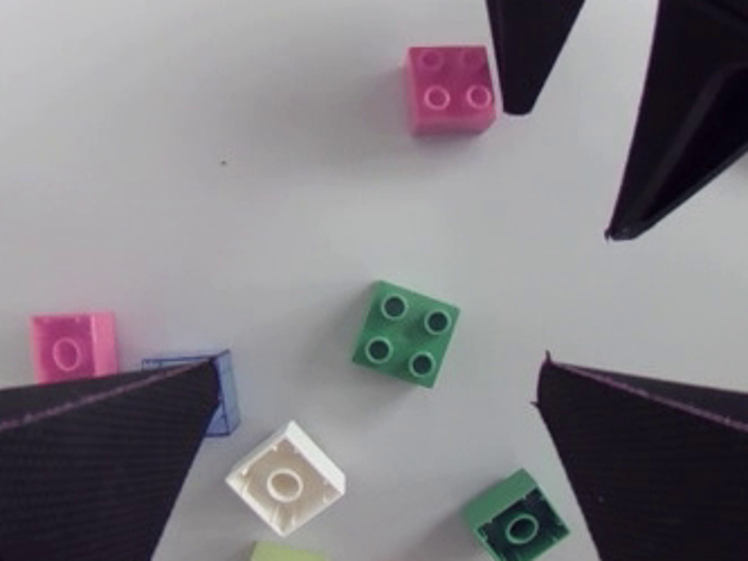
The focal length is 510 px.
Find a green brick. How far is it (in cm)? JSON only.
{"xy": [407, 333], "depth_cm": 17.7}
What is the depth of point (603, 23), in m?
0.211
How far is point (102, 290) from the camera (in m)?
0.192
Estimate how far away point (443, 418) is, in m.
0.194
